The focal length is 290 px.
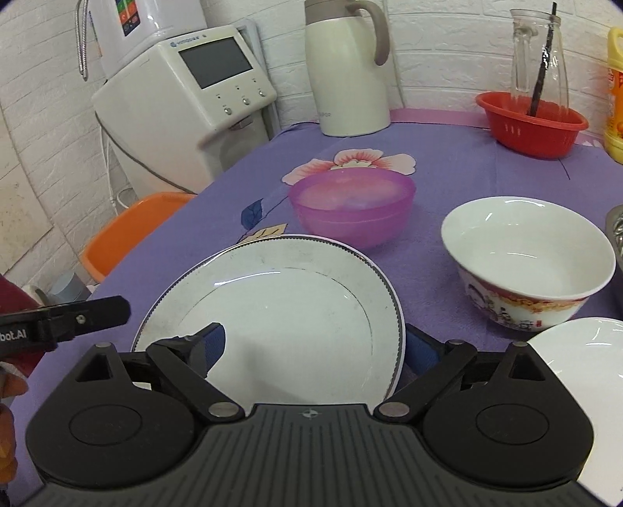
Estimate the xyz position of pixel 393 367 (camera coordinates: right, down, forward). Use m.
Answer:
(0.034, 0.047, 0.112)

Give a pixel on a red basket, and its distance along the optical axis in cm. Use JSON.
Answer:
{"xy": [532, 123], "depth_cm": 25.9}

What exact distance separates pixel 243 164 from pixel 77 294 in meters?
0.355

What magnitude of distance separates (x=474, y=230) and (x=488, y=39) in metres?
0.447

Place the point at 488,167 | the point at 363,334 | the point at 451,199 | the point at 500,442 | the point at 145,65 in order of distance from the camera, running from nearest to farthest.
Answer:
the point at 500,442, the point at 363,334, the point at 451,199, the point at 488,167, the point at 145,65

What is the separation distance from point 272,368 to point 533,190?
0.312 m

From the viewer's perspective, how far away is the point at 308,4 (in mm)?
349

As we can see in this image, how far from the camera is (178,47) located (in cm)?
39.6

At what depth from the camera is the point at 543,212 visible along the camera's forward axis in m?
0.151

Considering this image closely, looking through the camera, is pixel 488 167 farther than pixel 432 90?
No

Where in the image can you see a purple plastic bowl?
(352, 209)

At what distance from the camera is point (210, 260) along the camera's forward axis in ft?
0.662

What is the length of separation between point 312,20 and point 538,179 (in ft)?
1.351

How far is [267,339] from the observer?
0.164 m

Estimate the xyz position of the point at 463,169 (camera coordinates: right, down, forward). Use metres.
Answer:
(0.180, -0.100, 0.302)

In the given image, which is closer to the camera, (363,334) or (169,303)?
(363,334)

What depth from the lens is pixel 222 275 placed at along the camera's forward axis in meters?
0.202

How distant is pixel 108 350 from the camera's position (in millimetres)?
72

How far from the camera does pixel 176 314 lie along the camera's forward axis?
7.23 inches
